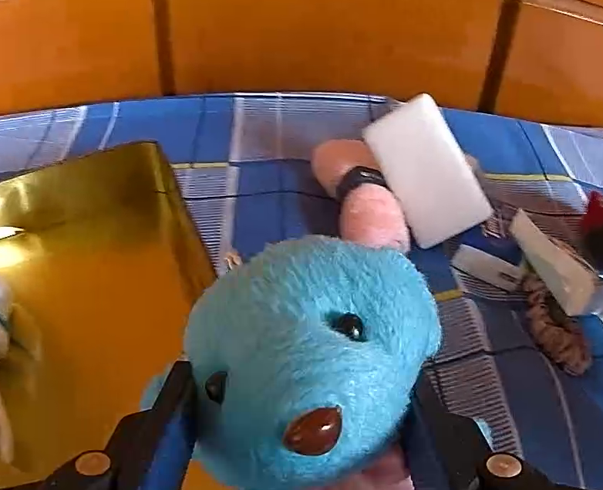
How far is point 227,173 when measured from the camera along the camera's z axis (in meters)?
0.388

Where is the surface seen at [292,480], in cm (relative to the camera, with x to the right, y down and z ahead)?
(-0.2, 5.0, 9.3)

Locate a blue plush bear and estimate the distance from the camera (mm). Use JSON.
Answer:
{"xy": [308, 365], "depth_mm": 94}

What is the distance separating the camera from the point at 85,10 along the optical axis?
0.425 m

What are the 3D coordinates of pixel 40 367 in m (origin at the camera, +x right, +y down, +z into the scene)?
(-0.157, 0.074, 0.249)

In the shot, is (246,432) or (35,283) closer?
(246,432)

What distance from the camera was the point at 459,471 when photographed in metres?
0.075

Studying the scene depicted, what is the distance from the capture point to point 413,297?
0.367 feet

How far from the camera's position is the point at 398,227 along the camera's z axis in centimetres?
30.2

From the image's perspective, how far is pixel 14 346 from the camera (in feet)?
0.841

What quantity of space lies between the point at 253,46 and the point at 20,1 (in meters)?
0.273

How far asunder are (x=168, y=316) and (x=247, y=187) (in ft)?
0.432

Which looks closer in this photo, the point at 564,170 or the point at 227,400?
the point at 227,400

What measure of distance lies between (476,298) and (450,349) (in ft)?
0.158

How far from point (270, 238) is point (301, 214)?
0.033 metres

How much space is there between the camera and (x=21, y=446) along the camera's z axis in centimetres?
21.2

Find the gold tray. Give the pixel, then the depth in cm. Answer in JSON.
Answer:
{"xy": [116, 203], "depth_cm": 34.9}

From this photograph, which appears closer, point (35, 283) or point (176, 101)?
point (35, 283)

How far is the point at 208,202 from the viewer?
0.360 meters
